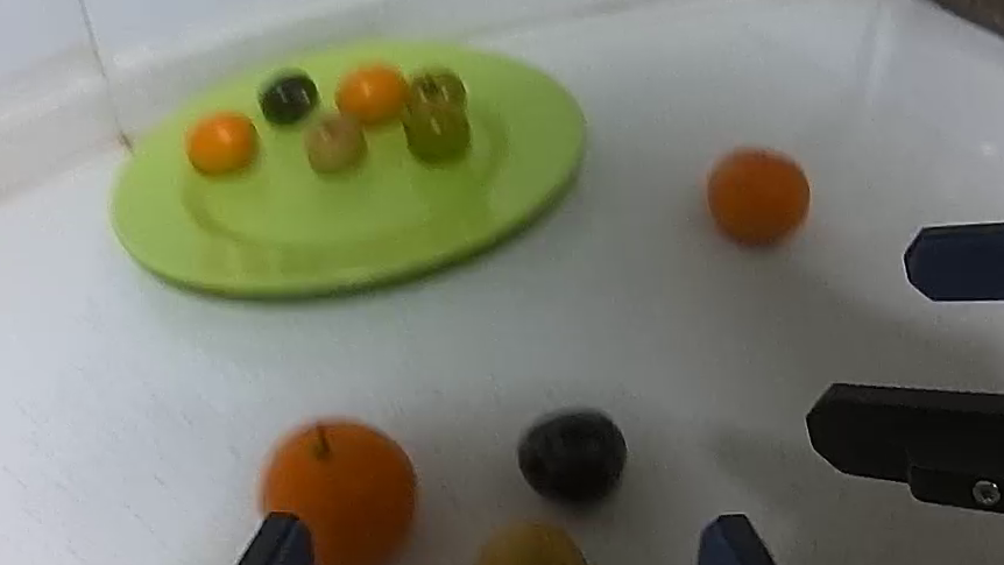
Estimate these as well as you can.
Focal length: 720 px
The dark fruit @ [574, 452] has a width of 1.1 inches.
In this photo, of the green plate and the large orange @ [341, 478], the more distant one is the green plate.
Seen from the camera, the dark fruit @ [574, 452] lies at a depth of 7.0 inches.
